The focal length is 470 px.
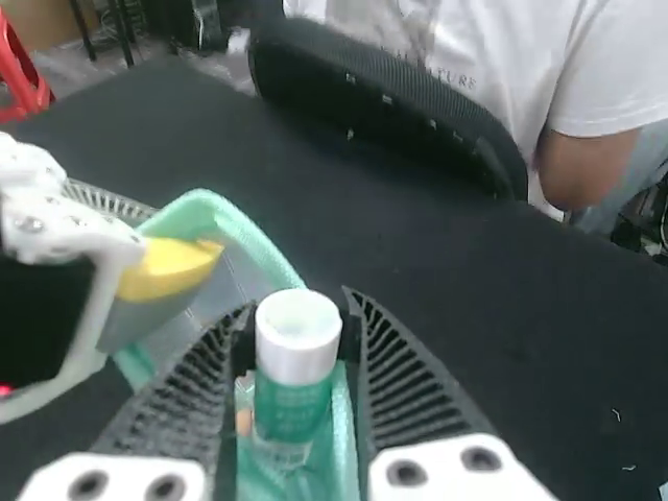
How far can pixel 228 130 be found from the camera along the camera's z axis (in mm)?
550

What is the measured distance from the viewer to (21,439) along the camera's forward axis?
30.7cm

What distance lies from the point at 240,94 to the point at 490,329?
422 mm

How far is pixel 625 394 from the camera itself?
33.4 cm

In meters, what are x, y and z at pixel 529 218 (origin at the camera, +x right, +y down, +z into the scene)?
(0.193, -0.024, 0.455)

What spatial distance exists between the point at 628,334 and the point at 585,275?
0.060 metres

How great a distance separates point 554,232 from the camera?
443mm

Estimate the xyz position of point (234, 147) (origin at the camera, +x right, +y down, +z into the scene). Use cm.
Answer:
(-10.5, -10.7, 53.0)

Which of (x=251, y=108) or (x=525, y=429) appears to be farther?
(x=251, y=108)

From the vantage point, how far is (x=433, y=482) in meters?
0.073

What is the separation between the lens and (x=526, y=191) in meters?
0.479

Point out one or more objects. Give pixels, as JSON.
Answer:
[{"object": "glue stick", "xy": [296, 392]}]

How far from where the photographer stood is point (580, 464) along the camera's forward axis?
0.987 feet

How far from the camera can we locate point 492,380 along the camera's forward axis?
34.0 cm

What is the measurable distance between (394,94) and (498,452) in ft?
1.349

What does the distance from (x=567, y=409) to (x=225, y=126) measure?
0.444 metres

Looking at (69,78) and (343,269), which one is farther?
(69,78)

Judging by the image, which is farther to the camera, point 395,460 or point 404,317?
point 404,317
